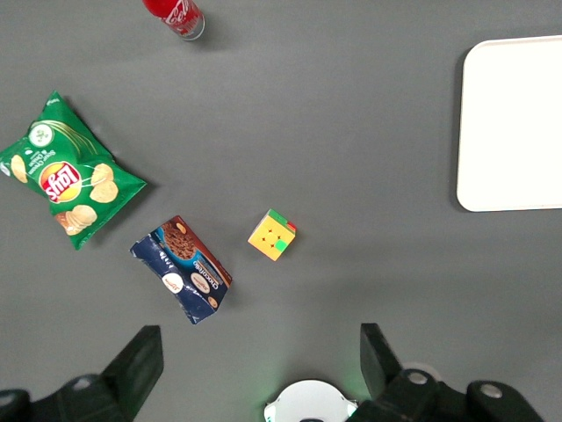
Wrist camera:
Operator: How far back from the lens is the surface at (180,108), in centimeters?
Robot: 52.8 cm
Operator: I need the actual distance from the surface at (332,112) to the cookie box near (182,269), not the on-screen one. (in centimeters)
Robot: 32.3 cm
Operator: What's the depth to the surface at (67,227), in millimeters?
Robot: 512 mm
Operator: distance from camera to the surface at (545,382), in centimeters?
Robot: 64.3 cm
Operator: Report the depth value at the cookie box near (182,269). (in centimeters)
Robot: 49.6 cm
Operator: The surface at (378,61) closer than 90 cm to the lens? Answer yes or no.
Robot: yes
